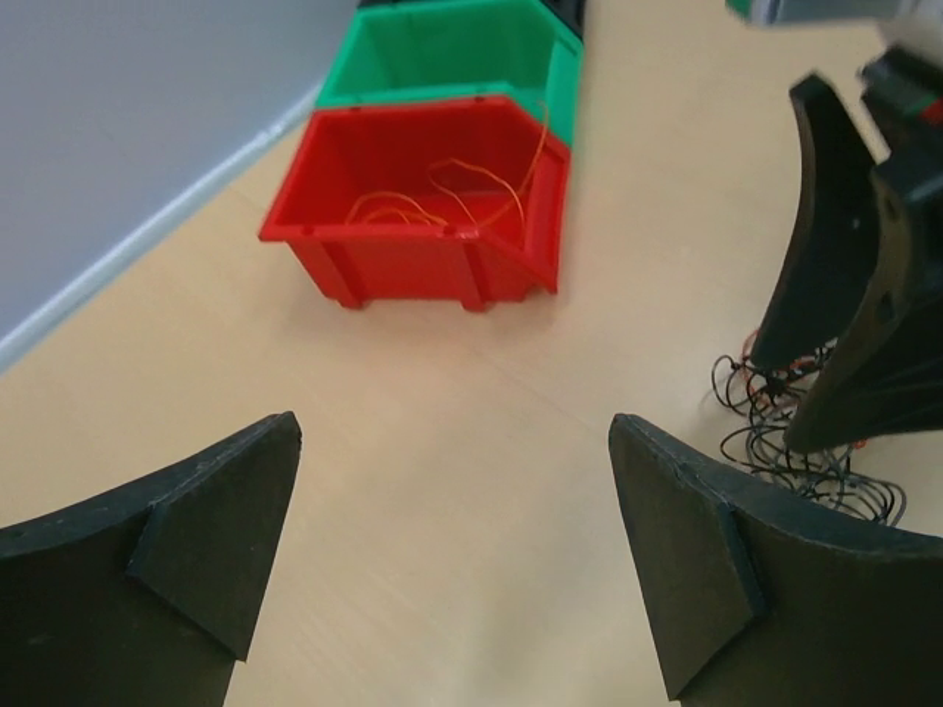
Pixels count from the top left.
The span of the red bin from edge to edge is 12.9 centimeters.
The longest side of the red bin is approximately 18.3 centimeters.
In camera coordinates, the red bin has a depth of 44.3 centimeters.
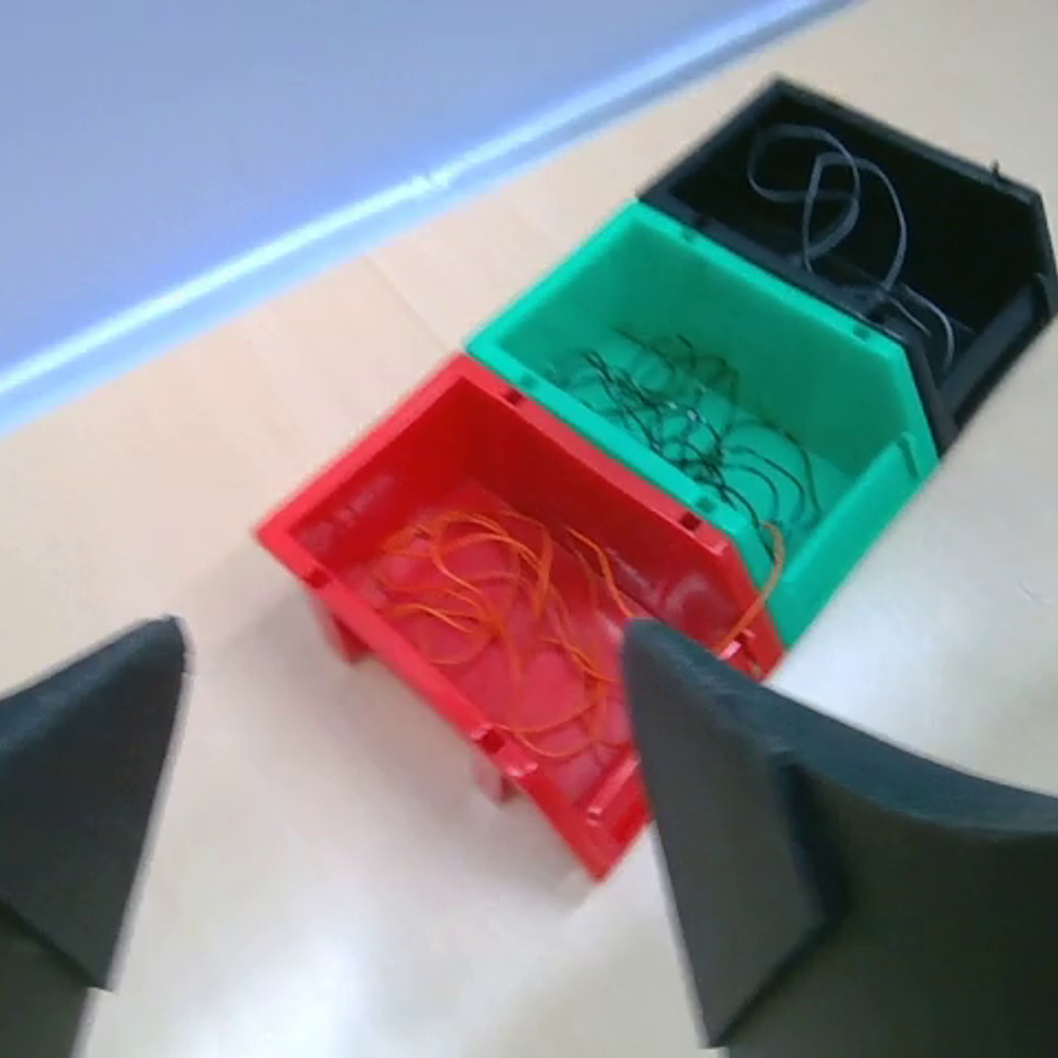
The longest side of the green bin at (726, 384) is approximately 18.0 centimeters.
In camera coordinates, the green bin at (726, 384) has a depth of 42.8 centimeters.
